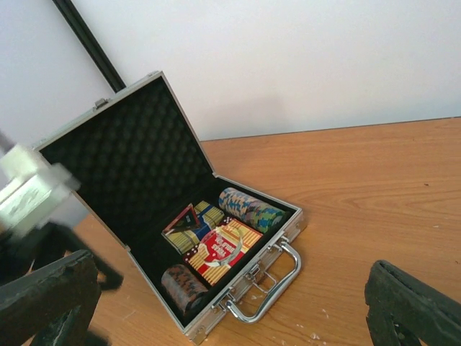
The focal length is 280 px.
Question: Would the case at 133,151 be on the left or right hand side of a person facing the camera head-on?
Answer: right

Question: Reading the camera's view from left to right, is the gripper reached after the handle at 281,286?
Answer: no

